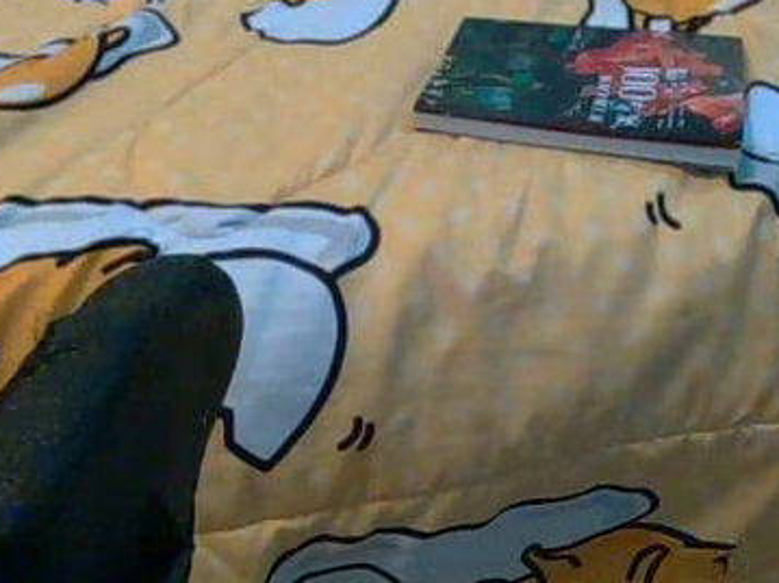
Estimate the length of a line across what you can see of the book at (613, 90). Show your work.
Physical size ≈ 19.7 cm
Edge pixels: (438, 71), (742, 105)
Size in the image = sqrt((742 - 438)^2 + (105 - 71)^2) = 306 px
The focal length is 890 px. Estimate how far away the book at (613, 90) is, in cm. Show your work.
Distance from the camera = focal length * physical size / size in the image = 890 * 19.7 / 306 = 57.3 cm
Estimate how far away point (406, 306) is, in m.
0.48
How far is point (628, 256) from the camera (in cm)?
50.3
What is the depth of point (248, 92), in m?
0.60
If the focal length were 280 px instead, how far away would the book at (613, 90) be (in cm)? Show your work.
Distance from the camera = focal length * physical size / size in the image = 280 * 19.7 / 306 = 18.0 cm
